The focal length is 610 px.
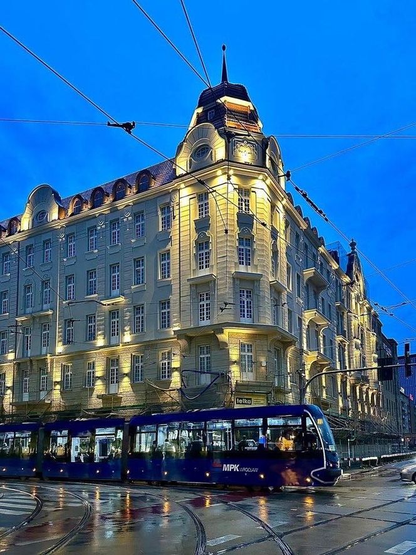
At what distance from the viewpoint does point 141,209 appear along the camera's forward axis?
41.8 m

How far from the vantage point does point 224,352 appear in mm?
34875

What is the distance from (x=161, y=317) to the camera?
38.7 meters

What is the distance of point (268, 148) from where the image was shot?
3878 centimetres

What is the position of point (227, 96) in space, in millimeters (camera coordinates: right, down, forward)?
(1288, -11779, 40125)

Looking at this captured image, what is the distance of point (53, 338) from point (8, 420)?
23.2ft

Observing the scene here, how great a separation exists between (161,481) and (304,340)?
18498 mm

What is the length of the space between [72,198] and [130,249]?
8359 millimetres

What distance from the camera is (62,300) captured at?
44.6 metres

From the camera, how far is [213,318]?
35.6 metres

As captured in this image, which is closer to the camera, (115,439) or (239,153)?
(115,439)

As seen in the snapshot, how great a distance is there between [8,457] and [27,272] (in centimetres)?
1666

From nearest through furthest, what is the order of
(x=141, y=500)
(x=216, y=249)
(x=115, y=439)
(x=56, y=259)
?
(x=141, y=500) < (x=115, y=439) < (x=216, y=249) < (x=56, y=259)

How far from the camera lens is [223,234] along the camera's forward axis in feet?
120

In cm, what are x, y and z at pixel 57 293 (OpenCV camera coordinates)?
(-1096, 119, 4491)

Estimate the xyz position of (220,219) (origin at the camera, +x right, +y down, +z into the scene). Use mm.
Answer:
(769, -3452, 36812)

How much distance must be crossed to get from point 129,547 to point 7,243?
138 ft

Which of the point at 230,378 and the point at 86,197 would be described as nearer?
the point at 230,378

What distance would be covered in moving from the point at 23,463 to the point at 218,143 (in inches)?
857

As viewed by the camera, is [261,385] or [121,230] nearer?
[261,385]

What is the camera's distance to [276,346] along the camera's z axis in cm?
3738

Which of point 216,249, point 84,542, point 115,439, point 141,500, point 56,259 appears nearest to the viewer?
point 84,542

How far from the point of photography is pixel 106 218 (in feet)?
143
